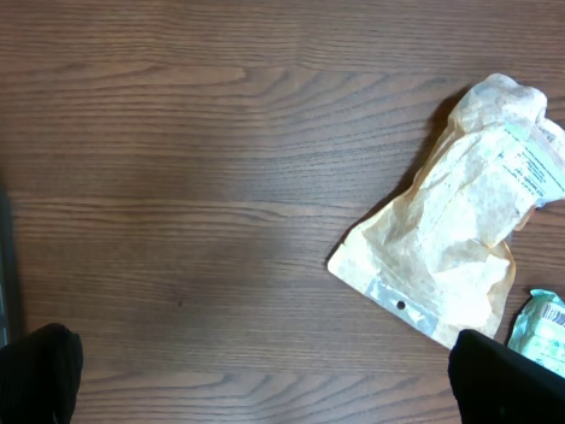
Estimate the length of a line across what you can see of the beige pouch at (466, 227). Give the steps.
True size ≈ 21.0 cm
Endpoints: (388, 310), (561, 129)
Size in pixels = √((561 - 388)² + (310 - 129)²) = 250 px
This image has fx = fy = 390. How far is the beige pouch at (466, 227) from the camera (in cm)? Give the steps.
Distance from the camera = focal length × true size / size in pixels = 390 × 21.0 / 250 = 32.8 cm
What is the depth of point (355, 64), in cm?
36.1
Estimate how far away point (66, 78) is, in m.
0.356
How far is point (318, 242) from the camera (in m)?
0.365
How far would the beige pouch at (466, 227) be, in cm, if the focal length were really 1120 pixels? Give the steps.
Distance from the camera = focal length × true size / size in pixels = 1120 × 21.0 / 250 = 94.1 cm
